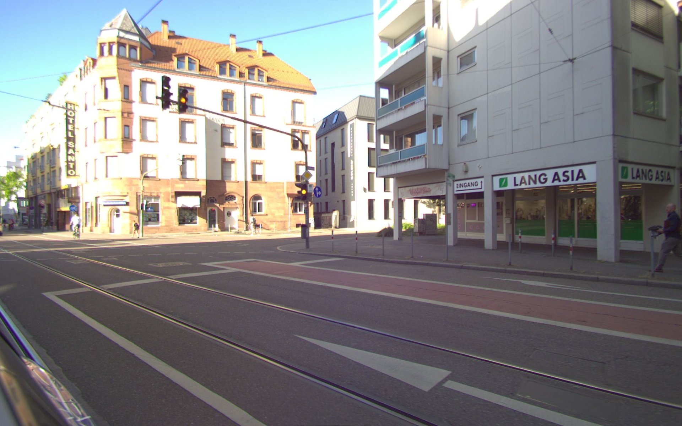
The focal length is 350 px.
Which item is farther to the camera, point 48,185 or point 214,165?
point 48,185

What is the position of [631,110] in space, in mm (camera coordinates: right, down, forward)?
(9639, -3202, 11552)

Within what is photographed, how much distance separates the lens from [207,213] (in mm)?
36482

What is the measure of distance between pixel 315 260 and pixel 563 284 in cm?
823

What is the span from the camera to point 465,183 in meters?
16.7

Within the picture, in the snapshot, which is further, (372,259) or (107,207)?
(107,207)

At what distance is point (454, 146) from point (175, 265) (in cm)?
1329

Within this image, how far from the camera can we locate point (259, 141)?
43.7 meters

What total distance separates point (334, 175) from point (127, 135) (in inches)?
987

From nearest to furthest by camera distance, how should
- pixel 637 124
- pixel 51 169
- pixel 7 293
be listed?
pixel 7 293, pixel 637 124, pixel 51 169

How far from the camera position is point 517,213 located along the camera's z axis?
19.1 m

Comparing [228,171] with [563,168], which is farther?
[228,171]

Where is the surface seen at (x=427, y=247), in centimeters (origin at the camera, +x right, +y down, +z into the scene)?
(443, 169, 1712)

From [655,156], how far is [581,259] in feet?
14.3

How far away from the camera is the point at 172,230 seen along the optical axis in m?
34.7

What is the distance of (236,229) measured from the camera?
37.6 m

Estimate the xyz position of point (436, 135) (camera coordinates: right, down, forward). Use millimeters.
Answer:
(5246, -3879, 18551)

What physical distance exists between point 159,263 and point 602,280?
1301cm

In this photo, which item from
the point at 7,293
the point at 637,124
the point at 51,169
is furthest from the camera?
the point at 51,169

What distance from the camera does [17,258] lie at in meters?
14.1

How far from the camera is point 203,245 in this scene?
21205mm

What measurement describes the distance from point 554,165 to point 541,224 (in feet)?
19.7

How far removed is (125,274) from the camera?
9.58 meters
